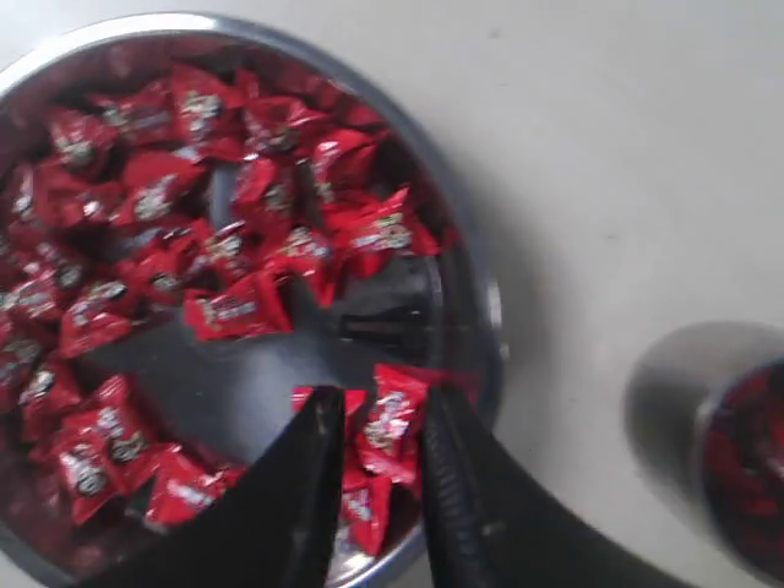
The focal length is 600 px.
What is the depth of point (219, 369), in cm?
25.8
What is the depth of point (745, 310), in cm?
23.6
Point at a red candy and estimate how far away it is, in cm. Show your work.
Location: (142, 116)
Edge pixels: (106, 123), (172, 108)
Size in pixels = √((172 - 106)² + (123 - 108)²) = 68 px
True size ≈ 2.6 cm
Depth = focal length · true size / size in pixels = 600 · 2.6 / 68 = 22.9 cm
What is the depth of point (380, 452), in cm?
23.3
